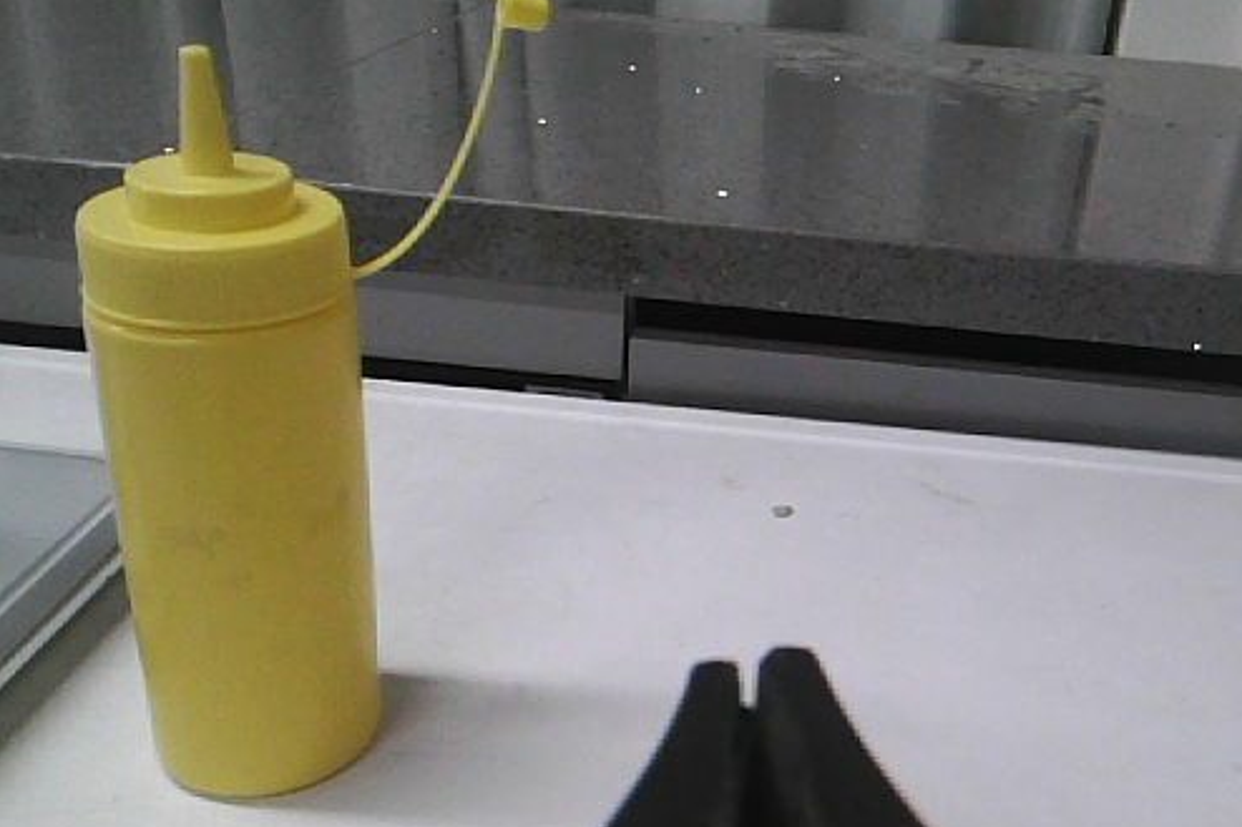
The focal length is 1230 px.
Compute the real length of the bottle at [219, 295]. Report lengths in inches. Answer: 7.8in
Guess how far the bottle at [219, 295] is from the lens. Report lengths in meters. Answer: 0.285m
